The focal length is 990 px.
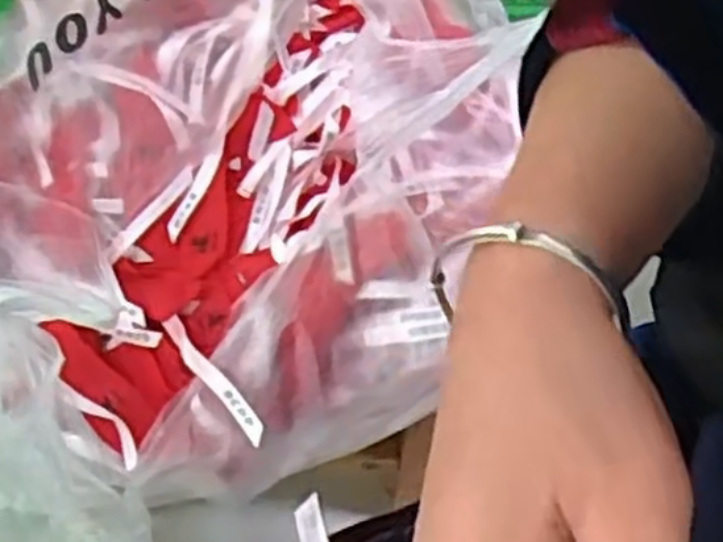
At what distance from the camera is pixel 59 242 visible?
0.62 meters

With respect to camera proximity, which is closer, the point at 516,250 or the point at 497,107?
the point at 516,250

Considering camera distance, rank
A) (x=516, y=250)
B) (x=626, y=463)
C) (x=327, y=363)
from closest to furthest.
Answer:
(x=626, y=463) < (x=516, y=250) < (x=327, y=363)

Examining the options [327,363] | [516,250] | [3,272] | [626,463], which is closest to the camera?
[626,463]

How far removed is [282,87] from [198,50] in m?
0.06

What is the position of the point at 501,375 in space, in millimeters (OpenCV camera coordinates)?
(36, 27, 257)

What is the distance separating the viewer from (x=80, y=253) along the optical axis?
620 millimetres

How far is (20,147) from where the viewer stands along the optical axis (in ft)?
2.06

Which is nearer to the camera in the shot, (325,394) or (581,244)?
(581,244)

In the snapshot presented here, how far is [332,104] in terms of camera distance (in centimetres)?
61.2

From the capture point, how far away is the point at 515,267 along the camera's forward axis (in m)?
0.28

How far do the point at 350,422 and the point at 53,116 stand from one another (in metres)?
0.28

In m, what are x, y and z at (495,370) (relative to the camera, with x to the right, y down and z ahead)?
(0.035, 0.026, 0.258)

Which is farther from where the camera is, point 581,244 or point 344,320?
point 344,320

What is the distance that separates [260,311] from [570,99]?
25.7cm

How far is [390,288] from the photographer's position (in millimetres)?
556

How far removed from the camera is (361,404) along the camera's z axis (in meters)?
0.56

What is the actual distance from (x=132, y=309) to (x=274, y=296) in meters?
0.12

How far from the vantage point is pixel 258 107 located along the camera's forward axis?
61.4cm

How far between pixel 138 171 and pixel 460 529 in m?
0.43

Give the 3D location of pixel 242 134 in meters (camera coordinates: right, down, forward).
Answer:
(-0.075, -0.087, 0.624)

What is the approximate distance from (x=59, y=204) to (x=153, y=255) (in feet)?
0.22

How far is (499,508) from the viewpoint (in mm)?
243
